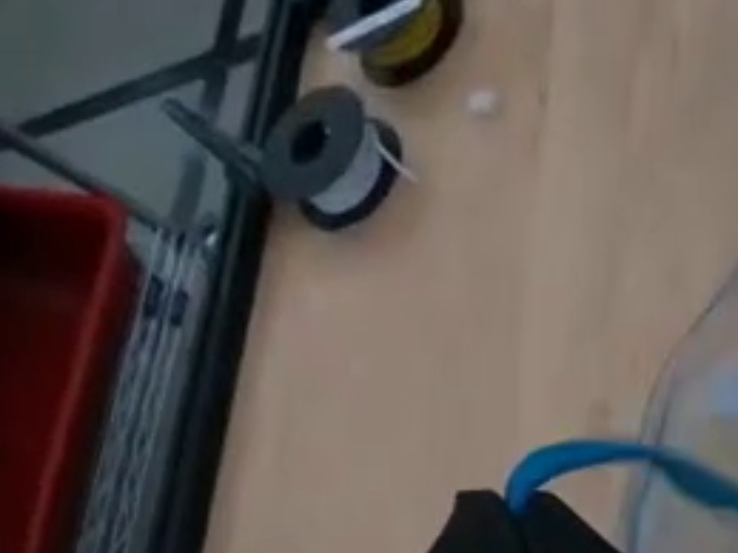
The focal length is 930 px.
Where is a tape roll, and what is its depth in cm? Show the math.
Pixel: (331, 175)
Edge pixels: (284, 114), (377, 206)
Apparent size = sqrt((377 - 284)^2 + (206 - 114)^2) = 131 px
Physical size ≈ 7.0 cm
Depth = focal length * physical size / apparent size = 930 * 7.0 / 131 = 49.7 cm
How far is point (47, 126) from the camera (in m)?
2.135
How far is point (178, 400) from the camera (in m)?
0.479
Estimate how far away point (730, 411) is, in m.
0.335
